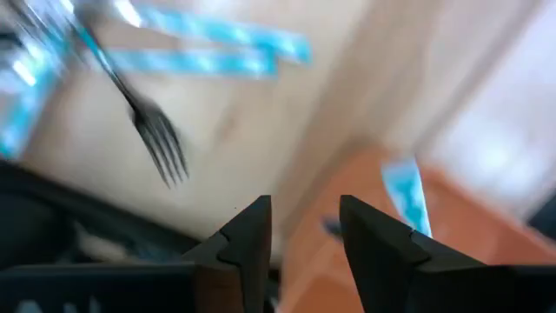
Input: What depth does the camera see the fork seen at 156,130 at?
A) 18.5 centimetres B) 38.3 centimetres
Output: A) 18.5 centimetres
Input: what is distance of the spot at pixel 292,216 to the camera
A) 22.4 centimetres B) 47.3 centimetres C) 10.6 centimetres D) 5.0 centimetres
Output: A) 22.4 centimetres
Input: Which is farther from the spot the photo was taken from, the spot at pixel 365,152 or the spot at pixel 530,189?
A) the spot at pixel 365,152 B) the spot at pixel 530,189
Output: B) the spot at pixel 530,189
Input: So how far away from us is the spot at pixel 381,65 in this picture?
A) 73.0 centimetres B) 37.0 centimetres C) 18.7 centimetres D) 9.5 centimetres
Output: C) 18.7 centimetres
